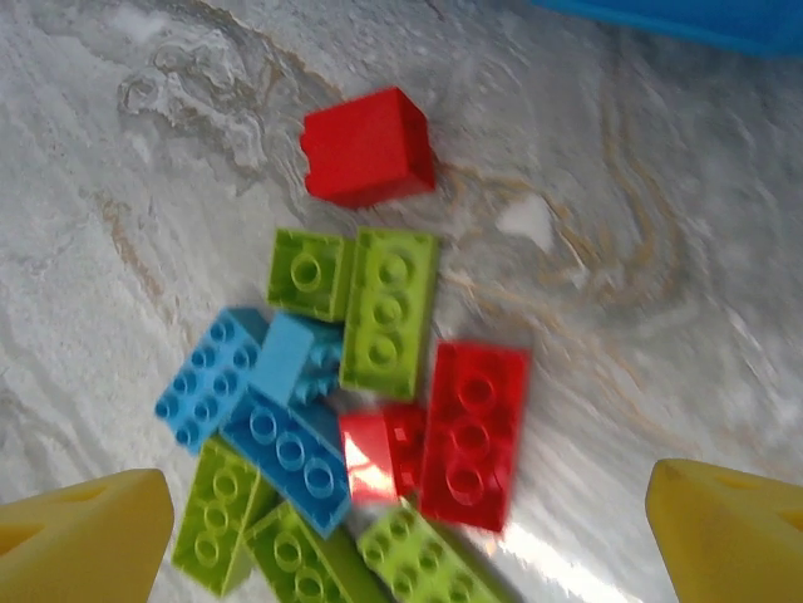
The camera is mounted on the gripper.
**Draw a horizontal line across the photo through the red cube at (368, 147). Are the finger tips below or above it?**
below

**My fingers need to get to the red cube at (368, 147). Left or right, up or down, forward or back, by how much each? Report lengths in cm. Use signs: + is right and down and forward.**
[-1.3, -4.8, +11.0]

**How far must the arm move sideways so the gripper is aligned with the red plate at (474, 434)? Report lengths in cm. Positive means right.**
+2.4

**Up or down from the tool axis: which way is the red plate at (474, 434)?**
down

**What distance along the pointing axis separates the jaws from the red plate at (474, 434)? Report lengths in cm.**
6.6

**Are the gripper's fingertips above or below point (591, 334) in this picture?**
below

